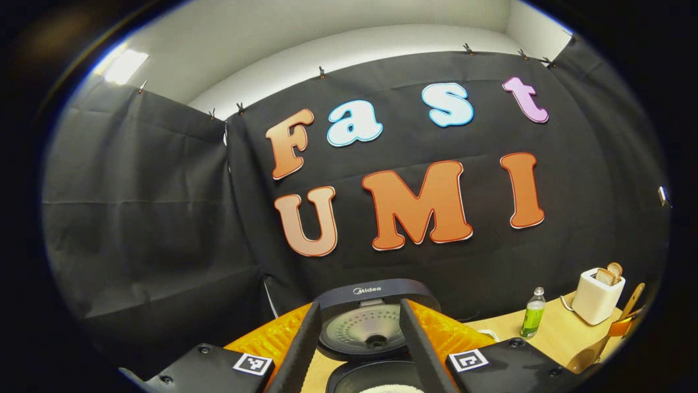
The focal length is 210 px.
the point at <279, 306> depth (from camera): 101 cm
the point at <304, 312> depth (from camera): 12 cm
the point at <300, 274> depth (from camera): 97 cm
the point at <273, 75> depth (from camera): 113 cm
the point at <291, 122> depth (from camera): 97 cm
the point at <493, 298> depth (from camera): 58 cm
